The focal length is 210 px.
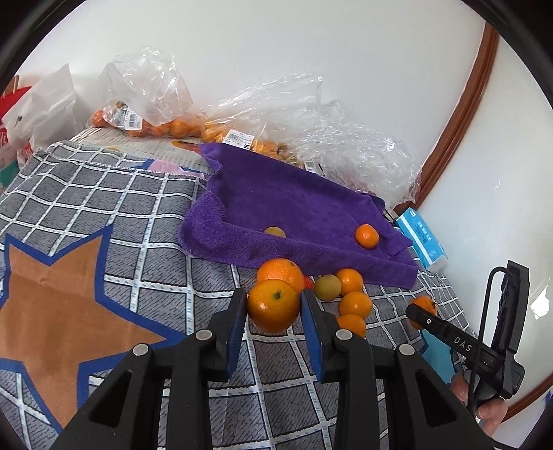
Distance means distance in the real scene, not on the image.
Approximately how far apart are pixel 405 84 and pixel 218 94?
1.702 ft

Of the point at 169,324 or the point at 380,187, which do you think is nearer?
the point at 169,324

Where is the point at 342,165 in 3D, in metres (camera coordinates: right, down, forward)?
(0.147, -0.158, 0.415)

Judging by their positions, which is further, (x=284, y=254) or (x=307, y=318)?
(x=284, y=254)

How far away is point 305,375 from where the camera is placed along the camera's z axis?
132 millimetres

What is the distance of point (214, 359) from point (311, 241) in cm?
21.6

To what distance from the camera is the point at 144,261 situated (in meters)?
0.145

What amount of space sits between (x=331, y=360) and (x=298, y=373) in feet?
0.275

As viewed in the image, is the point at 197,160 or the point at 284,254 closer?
the point at 284,254

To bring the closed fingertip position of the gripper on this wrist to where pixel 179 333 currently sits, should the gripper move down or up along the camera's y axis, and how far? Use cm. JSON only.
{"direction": "down", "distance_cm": 2.6}

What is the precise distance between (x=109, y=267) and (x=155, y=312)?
0.052 m

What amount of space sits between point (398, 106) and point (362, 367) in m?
0.670

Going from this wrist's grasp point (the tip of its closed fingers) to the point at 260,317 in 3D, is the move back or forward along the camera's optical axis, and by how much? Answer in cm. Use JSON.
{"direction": "back", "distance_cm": 3.2}

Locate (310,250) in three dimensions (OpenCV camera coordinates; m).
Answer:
(0.035, 0.009, 0.196)

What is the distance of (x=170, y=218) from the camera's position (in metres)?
0.185

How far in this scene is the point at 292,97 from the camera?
0.363 meters

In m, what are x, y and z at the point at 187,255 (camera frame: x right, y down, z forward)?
(-0.074, 0.013, 0.173)

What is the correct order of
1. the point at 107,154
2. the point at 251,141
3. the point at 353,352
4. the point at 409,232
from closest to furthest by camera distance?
the point at 353,352, the point at 107,154, the point at 251,141, the point at 409,232

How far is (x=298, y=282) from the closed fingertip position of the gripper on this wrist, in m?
0.033

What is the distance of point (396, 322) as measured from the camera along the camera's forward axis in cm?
22.4

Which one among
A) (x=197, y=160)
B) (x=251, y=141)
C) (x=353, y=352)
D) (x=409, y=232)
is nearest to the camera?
(x=353, y=352)

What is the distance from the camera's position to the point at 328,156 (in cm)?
40.3

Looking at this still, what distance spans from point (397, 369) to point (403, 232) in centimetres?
49.1

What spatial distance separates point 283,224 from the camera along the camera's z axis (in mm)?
265

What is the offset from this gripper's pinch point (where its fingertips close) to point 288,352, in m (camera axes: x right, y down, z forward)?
(0.012, 0.050, 0.015)

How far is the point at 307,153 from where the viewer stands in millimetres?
396

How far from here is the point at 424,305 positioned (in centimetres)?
19.7
